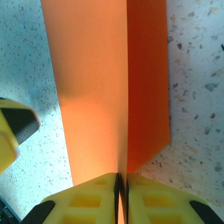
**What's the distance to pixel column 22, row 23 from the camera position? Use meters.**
0.166 m

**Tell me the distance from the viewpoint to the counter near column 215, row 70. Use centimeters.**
6.8 cm

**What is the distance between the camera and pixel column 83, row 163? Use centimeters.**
13.8 cm

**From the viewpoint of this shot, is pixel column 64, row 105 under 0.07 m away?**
no

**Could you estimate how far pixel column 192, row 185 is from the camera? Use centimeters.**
8.5 cm

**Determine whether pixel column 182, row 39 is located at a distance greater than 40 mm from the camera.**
yes

